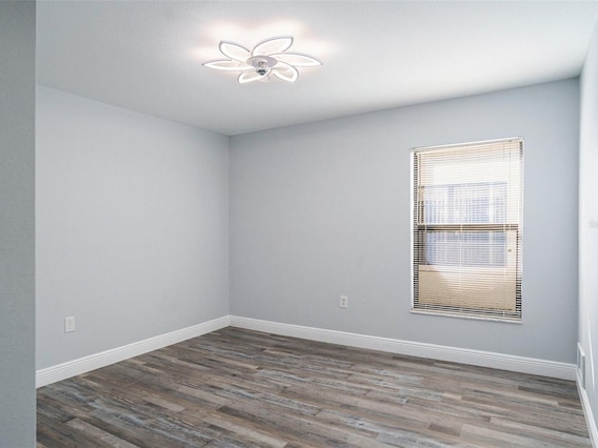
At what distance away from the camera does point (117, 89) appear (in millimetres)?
3511

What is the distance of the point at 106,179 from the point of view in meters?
3.87

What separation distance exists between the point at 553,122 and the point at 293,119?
2417mm

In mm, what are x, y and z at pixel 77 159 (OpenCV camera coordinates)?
(-1923, -562, 3614)

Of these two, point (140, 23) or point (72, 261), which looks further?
point (72, 261)

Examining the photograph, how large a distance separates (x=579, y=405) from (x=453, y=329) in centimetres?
113

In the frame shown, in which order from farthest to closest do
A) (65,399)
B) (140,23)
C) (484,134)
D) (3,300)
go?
(484,134) > (65,399) > (140,23) > (3,300)

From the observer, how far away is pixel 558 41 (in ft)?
8.84

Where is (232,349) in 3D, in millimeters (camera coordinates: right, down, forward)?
(-686, 1289, 4306)

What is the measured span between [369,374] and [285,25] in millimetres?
2757

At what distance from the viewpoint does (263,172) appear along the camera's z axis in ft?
16.6

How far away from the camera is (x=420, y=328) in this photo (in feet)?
13.4

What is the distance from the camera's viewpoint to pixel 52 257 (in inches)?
134

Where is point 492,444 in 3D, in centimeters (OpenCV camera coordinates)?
(110, 126, 244)

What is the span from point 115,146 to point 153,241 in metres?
1.01

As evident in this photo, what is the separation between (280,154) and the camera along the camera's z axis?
16.2 feet

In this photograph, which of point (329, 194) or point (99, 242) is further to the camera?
point (329, 194)

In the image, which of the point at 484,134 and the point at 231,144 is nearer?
the point at 484,134

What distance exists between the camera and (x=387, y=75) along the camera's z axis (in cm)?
326

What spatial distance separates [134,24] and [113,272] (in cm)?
235

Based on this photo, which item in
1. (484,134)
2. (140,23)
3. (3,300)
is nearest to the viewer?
(3,300)

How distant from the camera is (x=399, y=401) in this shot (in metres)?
3.02

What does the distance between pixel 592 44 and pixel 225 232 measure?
4014 millimetres
